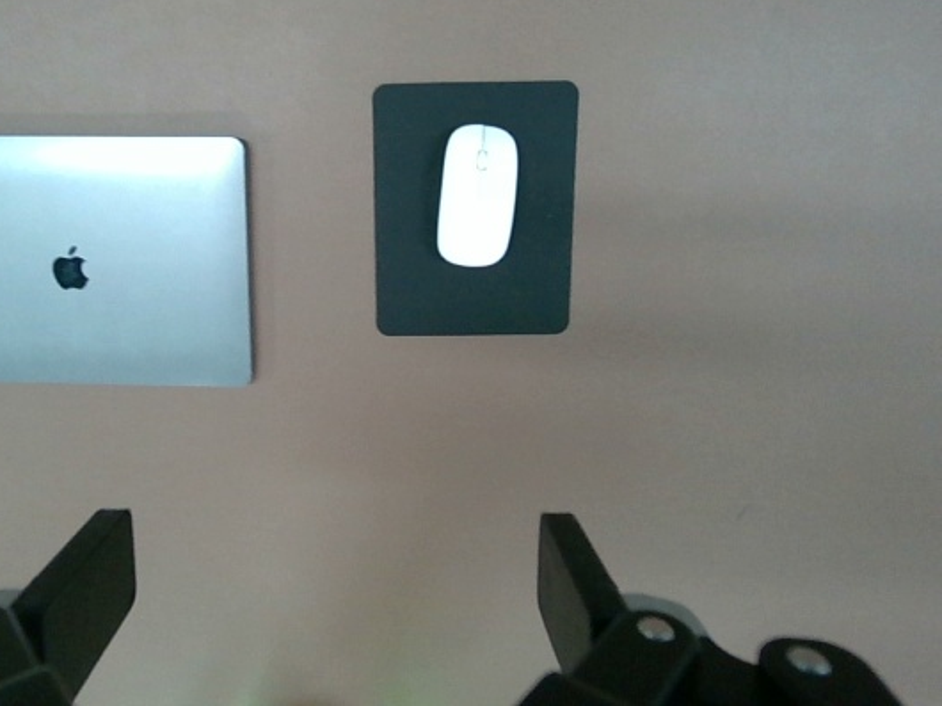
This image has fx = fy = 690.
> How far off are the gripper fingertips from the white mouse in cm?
41.3 cm
